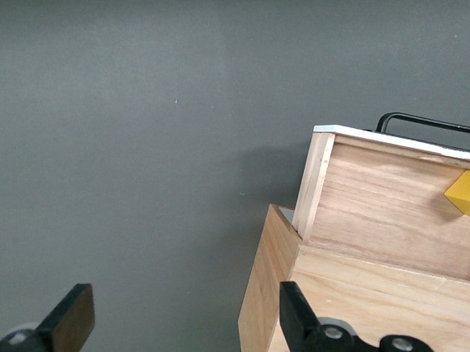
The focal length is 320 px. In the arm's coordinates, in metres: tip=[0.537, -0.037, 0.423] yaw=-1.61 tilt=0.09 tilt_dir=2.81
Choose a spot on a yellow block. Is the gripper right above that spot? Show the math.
Yellow block: at (458, 193)
Where the gripper would land: (208, 175)
Error right in the image: about 0.345 m
Error up in the image: about -0.008 m
Image right, in the arm's axes = (cos(yaw), sin(yaw)) = (cos(-1.61), sin(-1.61)) = (-0.039, -0.999)
Image up, in the arm's axes = (-sin(yaw), cos(yaw)) = (0.999, -0.039)
Move = error right * image right + error up * image up = 0.345 * (-0.039, -0.999) + (-0.008) * (0.999, -0.039) = (-0.021, -0.344) m
New position = tip + move = (0.537, -0.037) + (-0.021, -0.344) = (0.516, -0.381) m
Length of the move = sqrt((-0.021)^2 + (-0.344)^2) = 0.345 m
Lined up (within 0.02 m)? 0.345 >= 0.02, so no
